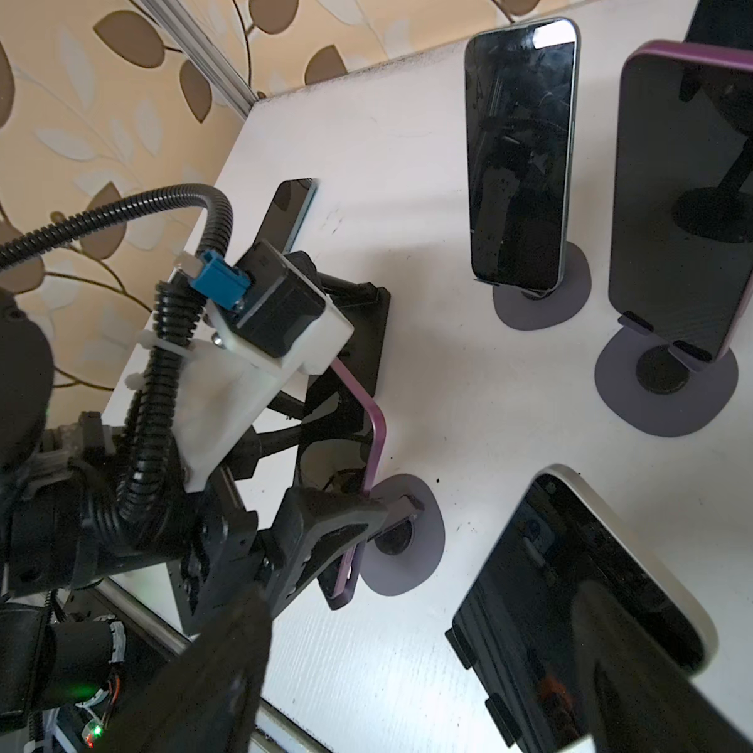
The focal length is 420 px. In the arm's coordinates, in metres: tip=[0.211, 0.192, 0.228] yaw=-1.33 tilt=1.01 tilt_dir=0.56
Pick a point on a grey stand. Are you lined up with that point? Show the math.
Grey stand: pixel (684, 398)
Where the gripper would land if lowered vertically: (526, 604)
Offset right in the picture ≈ 0.091 m
Offset up in the picture ≈ 0.115 m
Picture right, in the arm's axes = (cos(yaw), sin(yaw)) = (cos(-1.33), sin(-1.33)) = (0.238, -0.971)
Picture up, in the arm's axes = (-sin(yaw), cos(yaw)) = (0.971, 0.238)
Move = offset right × picture right + offset up × picture up = 0.091 × (0.238, -0.971) + 0.115 × (0.971, 0.238) = (0.133, -0.061) m
Goal = tip + move = (0.211, 0.192) + (0.133, -0.061) = (0.344, 0.131) m
Distance to move = √(0.133² + (-0.061)²) = 0.146 m
Lined up (within 0.02 m)? 0.146 ≥ 0.02, so no
